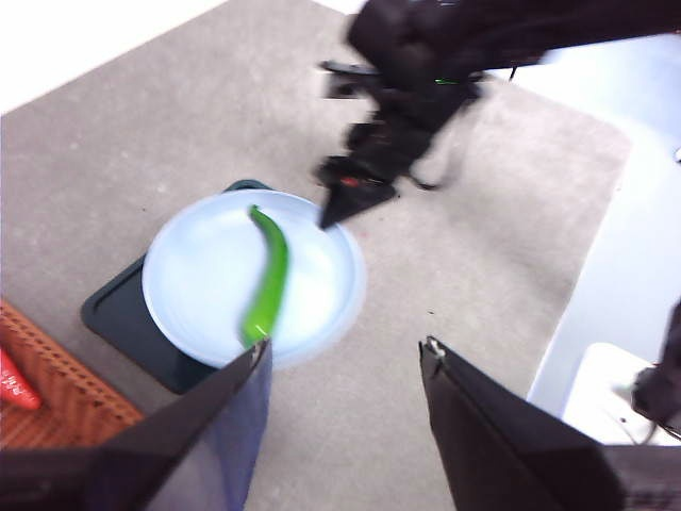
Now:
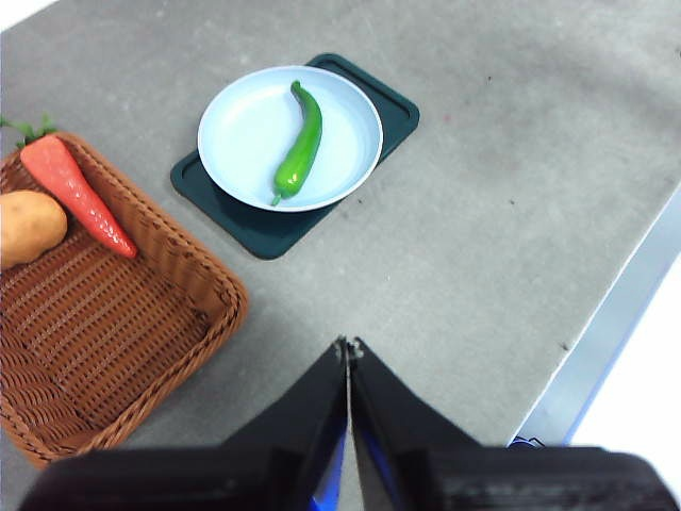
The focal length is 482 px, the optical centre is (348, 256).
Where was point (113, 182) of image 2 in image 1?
[14, 329]
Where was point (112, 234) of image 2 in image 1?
[11, 386]
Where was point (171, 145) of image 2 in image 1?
[83, 279]
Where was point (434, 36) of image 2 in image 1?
hidden
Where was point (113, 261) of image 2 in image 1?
[12, 414]
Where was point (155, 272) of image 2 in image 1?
[61, 423]
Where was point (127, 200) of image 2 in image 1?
[29, 347]
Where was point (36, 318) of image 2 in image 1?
out of view
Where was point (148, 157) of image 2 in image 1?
[57, 293]
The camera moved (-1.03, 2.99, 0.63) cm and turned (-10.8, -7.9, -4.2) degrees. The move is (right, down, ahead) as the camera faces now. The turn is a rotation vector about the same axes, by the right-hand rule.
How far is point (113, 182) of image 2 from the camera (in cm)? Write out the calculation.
Same point in image 1: (14, 329)
Lens distortion: small
Corrected for the turn = (14, 329) rotated by (10.8, 7.9, 4.2) degrees = (105, 215)
Shift in y = 215 - 182 = 33 px
Pixels from centre = 215 - 256 = -41 px
Depth = (focal length · move down - pixels from centre · move ahead) / shift = (482 · 2.99 - (-41) · 0.63) / 33 = (1441.18 - (-25.83)) / 33 = 1467.01 / 33 = 44.5 cm
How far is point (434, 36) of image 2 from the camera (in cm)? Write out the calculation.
Same point in image 1: hidden, so can't triangulate
Depth ≈ 64.3 cm
